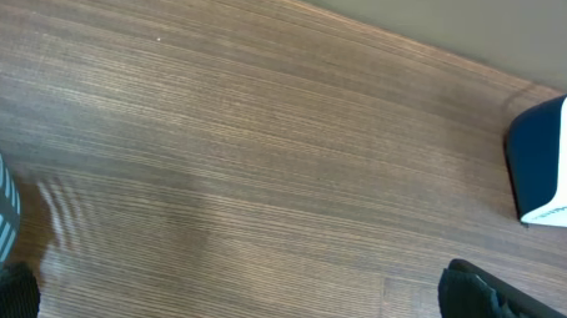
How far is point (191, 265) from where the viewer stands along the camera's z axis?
32.5 cm

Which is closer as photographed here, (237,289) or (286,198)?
(237,289)

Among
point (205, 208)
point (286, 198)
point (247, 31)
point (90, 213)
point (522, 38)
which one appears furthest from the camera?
point (522, 38)

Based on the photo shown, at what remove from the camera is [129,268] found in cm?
30.9

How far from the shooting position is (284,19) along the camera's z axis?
44.1 cm

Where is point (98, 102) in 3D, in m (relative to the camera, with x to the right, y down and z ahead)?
(-0.165, -0.050, 0.343)

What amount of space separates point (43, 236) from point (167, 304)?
0.359 ft

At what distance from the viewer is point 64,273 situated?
0.292 meters

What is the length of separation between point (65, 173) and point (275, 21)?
26.3 centimetres

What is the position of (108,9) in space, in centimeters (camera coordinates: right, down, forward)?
(-17.3, -14.8, 37.6)

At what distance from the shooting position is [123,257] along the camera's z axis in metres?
0.310

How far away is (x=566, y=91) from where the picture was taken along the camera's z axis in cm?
55.0

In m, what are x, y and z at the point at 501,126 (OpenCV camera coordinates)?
(0.248, -0.038, 0.489)

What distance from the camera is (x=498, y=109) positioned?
0.498 m

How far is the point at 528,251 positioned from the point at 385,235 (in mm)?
163

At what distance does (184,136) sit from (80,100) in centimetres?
9.6

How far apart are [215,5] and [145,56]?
9.9 cm

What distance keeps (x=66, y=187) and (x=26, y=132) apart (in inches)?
2.32

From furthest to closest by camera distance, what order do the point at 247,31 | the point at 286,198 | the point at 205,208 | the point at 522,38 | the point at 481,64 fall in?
the point at 481,64 > the point at 522,38 > the point at 247,31 > the point at 286,198 > the point at 205,208

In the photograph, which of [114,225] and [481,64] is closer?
[114,225]

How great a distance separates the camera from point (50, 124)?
323 millimetres

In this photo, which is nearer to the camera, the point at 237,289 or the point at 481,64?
the point at 237,289

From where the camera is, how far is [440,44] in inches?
19.71
